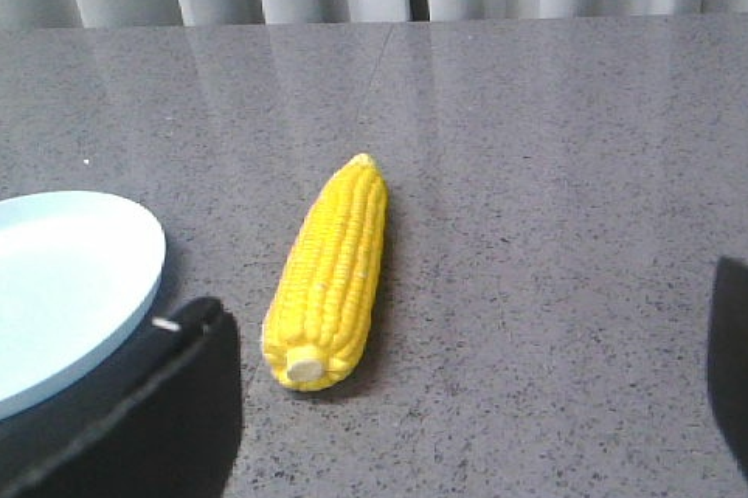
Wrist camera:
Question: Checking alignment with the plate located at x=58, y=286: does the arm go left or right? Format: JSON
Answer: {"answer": "left"}

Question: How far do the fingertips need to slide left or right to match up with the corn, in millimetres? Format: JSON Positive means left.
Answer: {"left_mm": 71}

